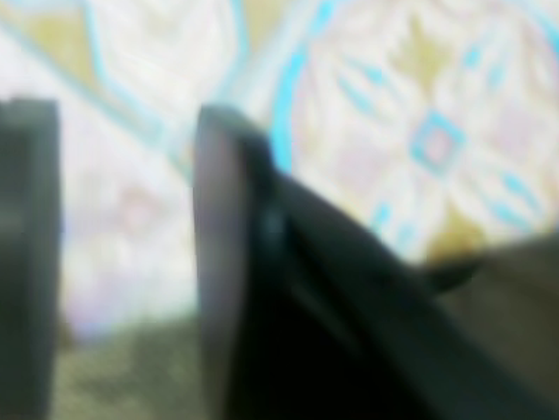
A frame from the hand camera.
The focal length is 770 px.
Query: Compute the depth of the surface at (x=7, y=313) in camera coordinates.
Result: I'd estimate 8.6 cm.
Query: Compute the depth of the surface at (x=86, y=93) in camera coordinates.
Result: I'd estimate 16.7 cm.
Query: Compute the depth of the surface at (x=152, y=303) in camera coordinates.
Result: I'd estimate 17.4 cm.
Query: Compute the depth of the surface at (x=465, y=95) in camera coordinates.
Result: I'd estimate 20.5 cm.
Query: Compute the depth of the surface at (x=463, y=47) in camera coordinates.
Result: I'd estimate 20.5 cm.
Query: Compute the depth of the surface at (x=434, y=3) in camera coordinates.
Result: I'd estimate 20.1 cm.
